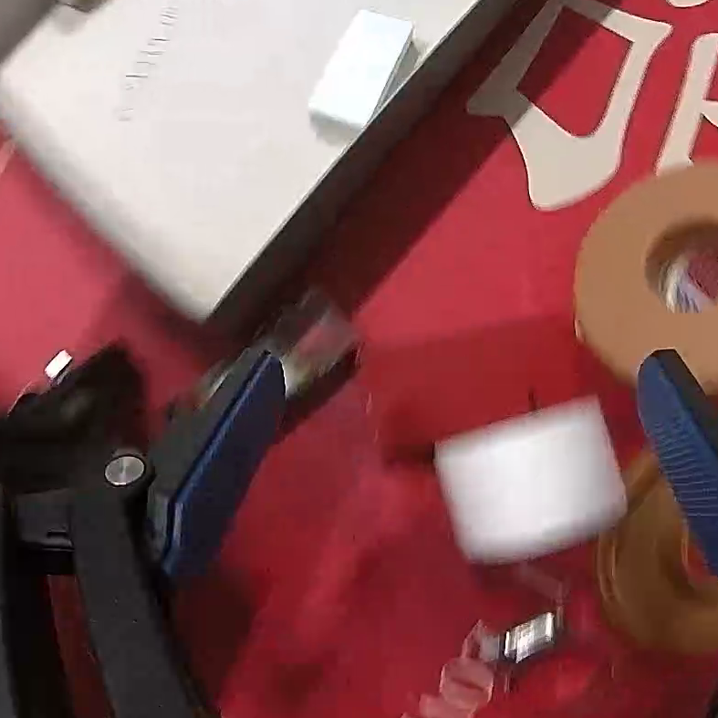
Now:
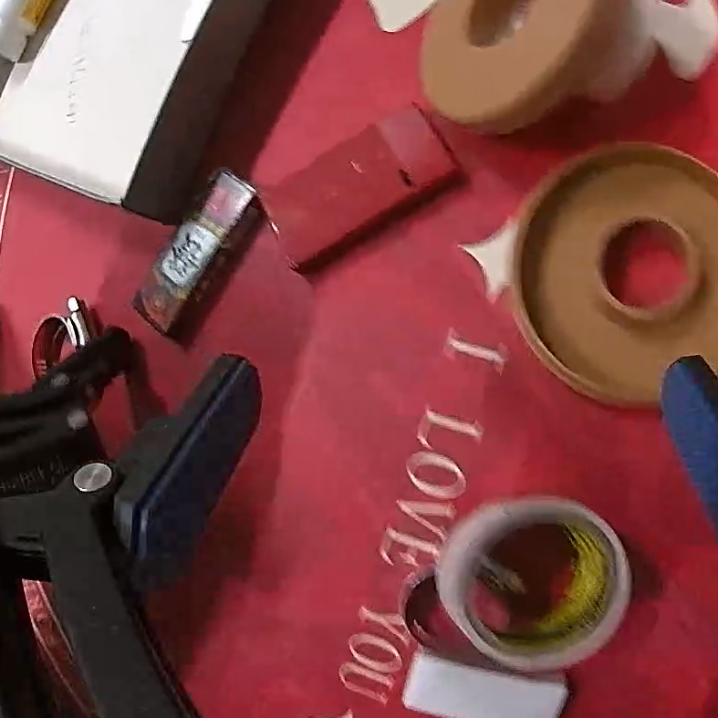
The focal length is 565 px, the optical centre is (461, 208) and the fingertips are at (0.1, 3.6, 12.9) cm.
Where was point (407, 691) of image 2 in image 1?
out of view
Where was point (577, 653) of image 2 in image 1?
out of view
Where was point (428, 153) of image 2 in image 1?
[560, 380]
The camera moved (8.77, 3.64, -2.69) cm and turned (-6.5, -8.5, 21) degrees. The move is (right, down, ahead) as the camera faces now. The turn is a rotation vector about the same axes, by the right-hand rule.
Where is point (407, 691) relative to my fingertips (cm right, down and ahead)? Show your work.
In image 1: out of view, so can't triangulate
Depth by eye ~ 14.2 cm
Right of the camera ~ -1.9 cm
Down from the camera ~ 16.8 cm
Offset = (right, down, depth) - fingertips = (-1.9, 16.8, 14.2) - (0.1, 3.6, 12.9) = (-2.0, 13.2, 1.3) cm
If I closed now, would that point be between the fingertips? no
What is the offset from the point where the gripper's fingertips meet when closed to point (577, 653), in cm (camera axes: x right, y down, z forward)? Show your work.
In image 1: out of view, so can't triangulate
Depth by eye ~ 12.8 cm
Right of the camera ~ 3.5 cm
Down from the camera ~ 13.4 cm
Offset = (right, down, depth) - fingertips = (3.5, 13.4, 12.8) - (0.1, 3.6, 12.9) = (3.4, 9.8, -0.1) cm
If I closed now, would that point be between the fingertips? no
